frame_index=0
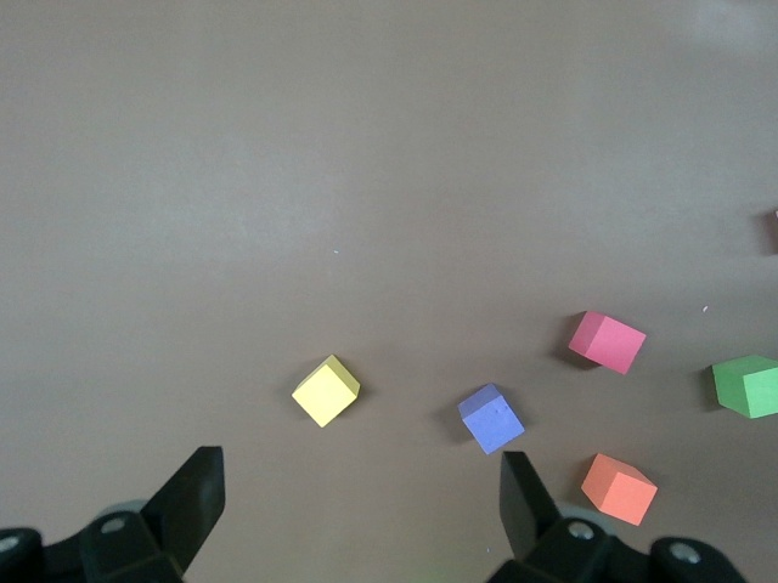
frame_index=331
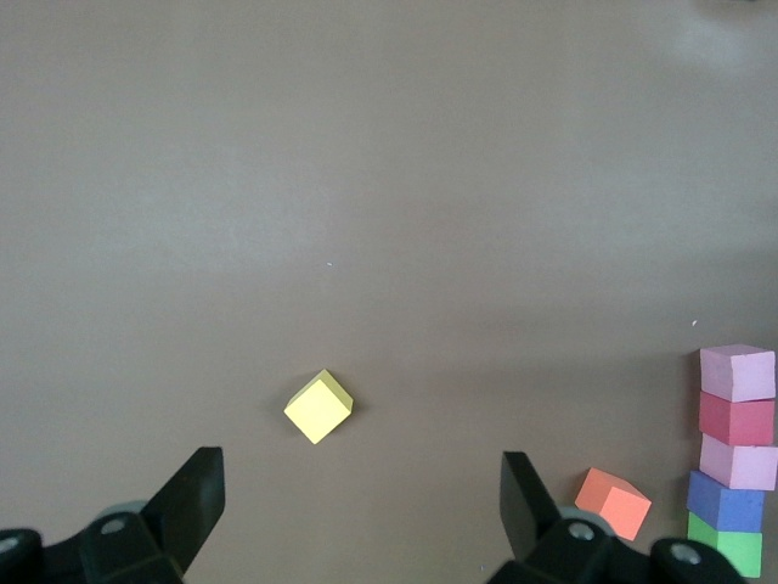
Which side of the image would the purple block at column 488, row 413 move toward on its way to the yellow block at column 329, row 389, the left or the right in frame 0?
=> left
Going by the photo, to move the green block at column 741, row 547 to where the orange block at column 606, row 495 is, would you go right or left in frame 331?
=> left
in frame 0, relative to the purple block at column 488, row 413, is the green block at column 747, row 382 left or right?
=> right
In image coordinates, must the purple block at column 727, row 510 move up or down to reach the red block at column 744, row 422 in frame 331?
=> up
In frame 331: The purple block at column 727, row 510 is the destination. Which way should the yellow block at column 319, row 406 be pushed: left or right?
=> right
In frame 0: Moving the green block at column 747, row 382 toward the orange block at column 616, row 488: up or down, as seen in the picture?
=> down
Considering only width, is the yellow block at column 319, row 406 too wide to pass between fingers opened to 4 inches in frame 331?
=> no
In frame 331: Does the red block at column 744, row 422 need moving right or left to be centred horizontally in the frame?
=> left
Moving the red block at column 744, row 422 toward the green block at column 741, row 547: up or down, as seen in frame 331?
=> down
